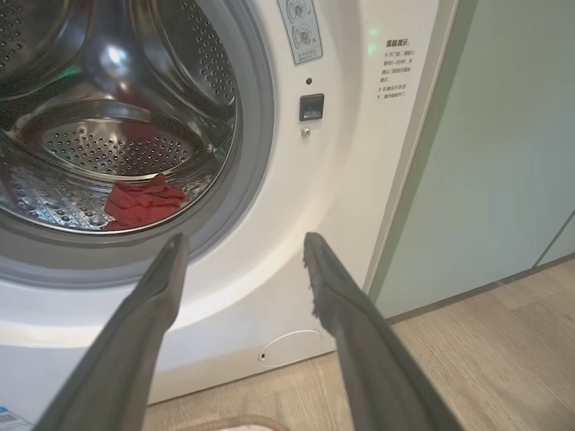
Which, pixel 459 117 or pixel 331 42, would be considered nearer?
pixel 331 42

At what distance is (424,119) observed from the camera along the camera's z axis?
1.029 feet

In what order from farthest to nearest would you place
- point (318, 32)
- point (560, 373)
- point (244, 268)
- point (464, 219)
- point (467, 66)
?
point (560, 373)
point (464, 219)
point (244, 268)
point (467, 66)
point (318, 32)

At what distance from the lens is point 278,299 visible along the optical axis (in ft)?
1.329

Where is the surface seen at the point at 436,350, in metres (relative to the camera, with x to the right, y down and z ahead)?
(0.295, 0.269, 0.616)

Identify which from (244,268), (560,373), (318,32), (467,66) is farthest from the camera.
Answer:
(560,373)

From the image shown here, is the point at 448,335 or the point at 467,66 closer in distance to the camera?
the point at 467,66

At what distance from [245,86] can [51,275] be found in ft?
0.903

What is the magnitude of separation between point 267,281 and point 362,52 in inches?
10.48

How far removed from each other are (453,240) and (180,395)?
51.8 centimetres

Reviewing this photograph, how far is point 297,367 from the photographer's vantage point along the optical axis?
1.889 feet

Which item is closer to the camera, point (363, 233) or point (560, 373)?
point (363, 233)

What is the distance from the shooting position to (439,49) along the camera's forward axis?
266 mm

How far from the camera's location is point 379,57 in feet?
0.778

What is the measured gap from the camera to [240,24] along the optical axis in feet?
0.666

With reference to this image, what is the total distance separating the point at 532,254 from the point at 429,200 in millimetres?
413

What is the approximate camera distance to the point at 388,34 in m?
0.228

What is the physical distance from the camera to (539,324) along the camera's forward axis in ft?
2.208

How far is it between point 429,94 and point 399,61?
6.6cm

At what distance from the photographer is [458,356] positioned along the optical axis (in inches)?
23.89

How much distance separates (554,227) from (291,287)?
54.0 centimetres

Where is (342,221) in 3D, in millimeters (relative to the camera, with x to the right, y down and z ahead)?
(62, 7, 347)

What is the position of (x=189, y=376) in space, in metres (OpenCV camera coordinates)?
(-0.159, 0.262, 0.465)
